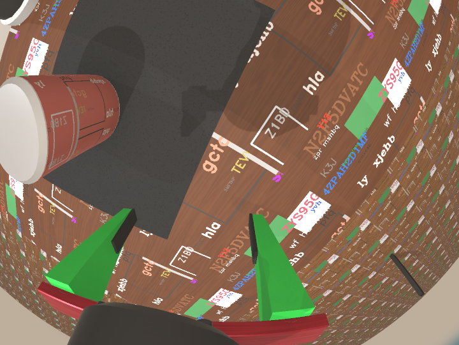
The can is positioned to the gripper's left.
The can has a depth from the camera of 8.9 centimeters.
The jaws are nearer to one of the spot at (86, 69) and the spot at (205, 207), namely the spot at (205, 207).
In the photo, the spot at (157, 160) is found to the left of the gripper.
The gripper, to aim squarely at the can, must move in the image up.
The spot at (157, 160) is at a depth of 20.5 centimeters.
